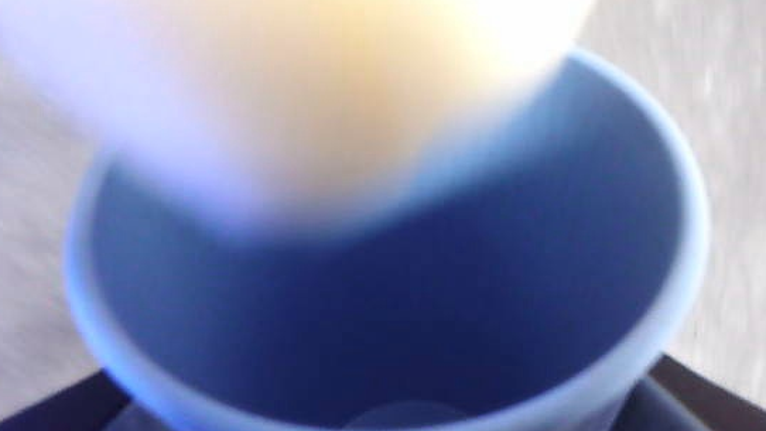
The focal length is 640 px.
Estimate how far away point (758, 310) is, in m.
0.583
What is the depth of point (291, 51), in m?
0.083
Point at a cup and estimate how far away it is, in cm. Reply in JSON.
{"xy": [448, 355], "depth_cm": 15.0}
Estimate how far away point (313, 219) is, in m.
0.114
